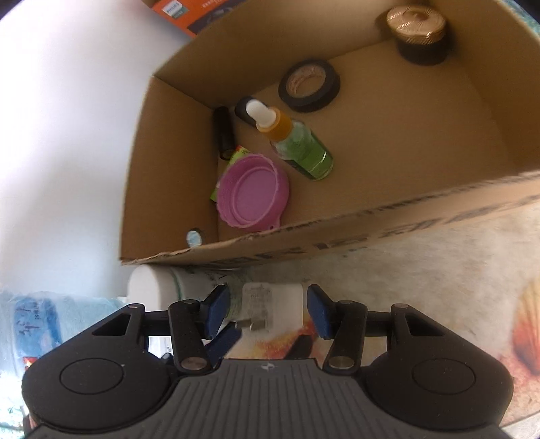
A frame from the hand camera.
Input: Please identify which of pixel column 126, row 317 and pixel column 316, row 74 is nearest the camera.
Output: pixel column 126, row 317
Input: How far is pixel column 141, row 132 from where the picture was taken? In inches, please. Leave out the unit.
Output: 8.0
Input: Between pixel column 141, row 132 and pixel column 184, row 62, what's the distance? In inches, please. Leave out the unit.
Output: 3.6
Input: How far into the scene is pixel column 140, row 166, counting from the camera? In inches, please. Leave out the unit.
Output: 7.8
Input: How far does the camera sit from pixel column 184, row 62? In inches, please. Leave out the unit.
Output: 8.3
